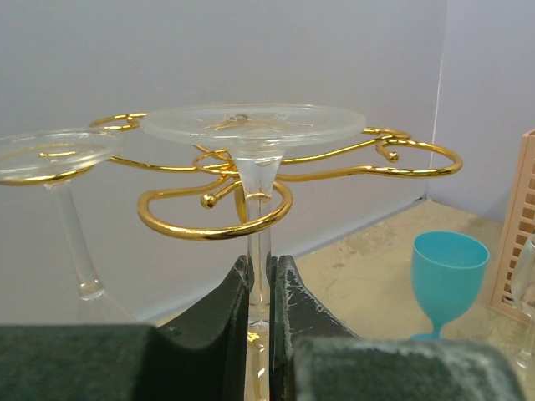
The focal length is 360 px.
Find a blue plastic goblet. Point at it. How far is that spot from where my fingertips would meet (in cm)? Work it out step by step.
Where the fingertips would meet: at (269, 264), depth ≈ 14.8 cm
Blue plastic goblet: at (444, 250), depth ≈ 44.5 cm
Forward = object depth − fingertip depth = 44.5 − 14.8 = 29.7 cm
Right of the fingertips ≈ 20.1 cm
Down from the fingertips ≈ 3.3 cm
Distance = √(forward² + right² + down²) = √(29.7² + 20.1² + 3.3²) = 36.0 cm
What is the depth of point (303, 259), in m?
0.71
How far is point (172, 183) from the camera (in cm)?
55.2
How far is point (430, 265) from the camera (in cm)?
39.0
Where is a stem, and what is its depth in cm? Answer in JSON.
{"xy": [523, 359], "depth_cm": 45.3}
